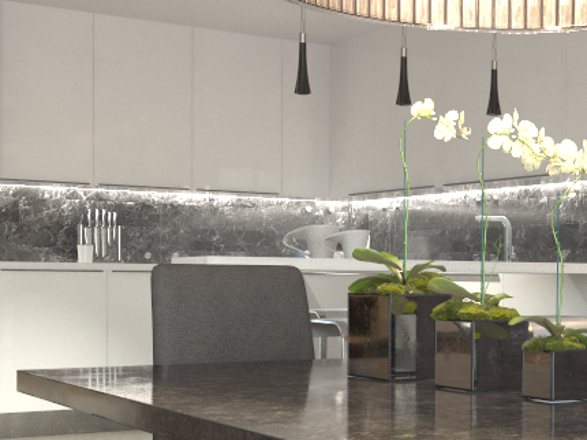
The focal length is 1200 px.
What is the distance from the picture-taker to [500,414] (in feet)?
5.09

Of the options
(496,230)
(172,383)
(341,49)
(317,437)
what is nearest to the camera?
(317,437)

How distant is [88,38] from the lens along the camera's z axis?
7.68 m

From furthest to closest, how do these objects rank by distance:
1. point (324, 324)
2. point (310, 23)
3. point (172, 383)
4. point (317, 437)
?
1. point (310, 23)
2. point (324, 324)
3. point (172, 383)
4. point (317, 437)

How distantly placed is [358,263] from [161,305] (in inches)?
61.3

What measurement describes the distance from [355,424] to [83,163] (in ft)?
20.8

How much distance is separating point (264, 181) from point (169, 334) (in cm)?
540

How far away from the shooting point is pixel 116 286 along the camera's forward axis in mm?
7420

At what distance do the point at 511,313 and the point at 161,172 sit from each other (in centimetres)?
606

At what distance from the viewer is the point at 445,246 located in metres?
7.60

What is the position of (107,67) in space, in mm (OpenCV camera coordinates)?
(-1088, -907, 7719)

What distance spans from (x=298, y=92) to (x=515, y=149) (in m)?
2.90

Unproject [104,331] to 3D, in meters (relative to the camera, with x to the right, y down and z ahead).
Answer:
(-1.09, 0.66, 7.38)

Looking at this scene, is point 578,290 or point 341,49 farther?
point 341,49

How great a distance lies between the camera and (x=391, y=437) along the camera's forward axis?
1.34 meters

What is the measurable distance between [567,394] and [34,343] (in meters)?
5.81

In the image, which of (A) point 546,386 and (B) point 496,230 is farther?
(B) point 496,230

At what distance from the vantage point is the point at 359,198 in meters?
8.34

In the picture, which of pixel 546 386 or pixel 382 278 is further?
pixel 382 278

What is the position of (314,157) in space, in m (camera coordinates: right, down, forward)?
(0.15, -0.42, 8.30)

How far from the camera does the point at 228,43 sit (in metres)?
8.07

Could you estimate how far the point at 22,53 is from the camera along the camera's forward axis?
7.51 meters

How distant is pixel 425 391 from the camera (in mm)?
1879
